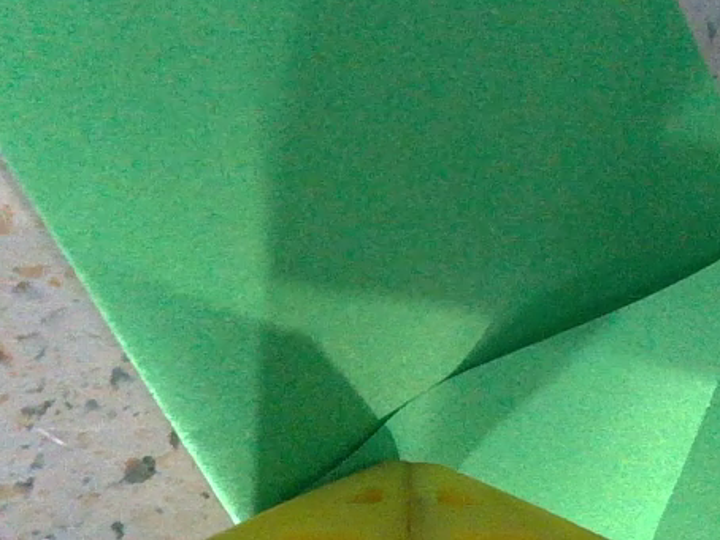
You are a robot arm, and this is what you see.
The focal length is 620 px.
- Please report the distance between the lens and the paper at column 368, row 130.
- 8.0 cm
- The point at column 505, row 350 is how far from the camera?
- 9.6 cm
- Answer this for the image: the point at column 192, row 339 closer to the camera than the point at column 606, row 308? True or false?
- true
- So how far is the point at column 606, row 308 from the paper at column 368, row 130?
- 5.3 cm
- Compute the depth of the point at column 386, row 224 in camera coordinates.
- 8.3 cm
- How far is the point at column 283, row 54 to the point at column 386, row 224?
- 2.5 cm
